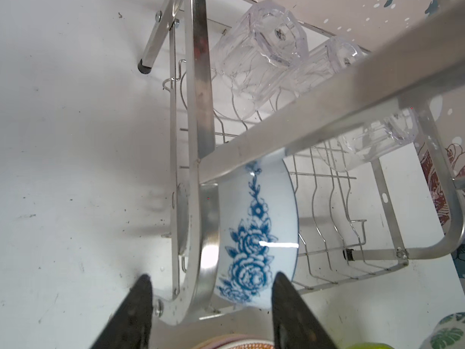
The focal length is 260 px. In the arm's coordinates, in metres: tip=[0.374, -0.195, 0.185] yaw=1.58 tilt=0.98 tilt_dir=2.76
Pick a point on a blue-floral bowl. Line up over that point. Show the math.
Blue-floral bowl: at (254, 231)
Going straight down, the gripper lands at: (114, 270)
Offset right in the picture ≈ 0.049 m
Offset up in the picture ≈ 0.023 m
Picture right, in the arm's axes = (cos(yaw), sin(yaw)) = (cos(1.58), sin(1.58)) = (-0.009, 1.000)
Picture up, in the arm's axes = (-sin(yaw), cos(yaw)) = (-1.000, -0.009)
Move = offset right × picture right + offset up × picture up = 0.049 × (-0.009, 1.000) + 0.023 × (-1.000, -0.009) = (-0.023, 0.049) m
Goal = tip + move = (0.374, -0.195) + (-0.023, 0.049) = (0.351, -0.146) m
Length of the move = √((-0.023)² + 0.049²) = 0.054 m
Lined up already (within 0.02 m)? 0.054 ≥ 0.02, so no
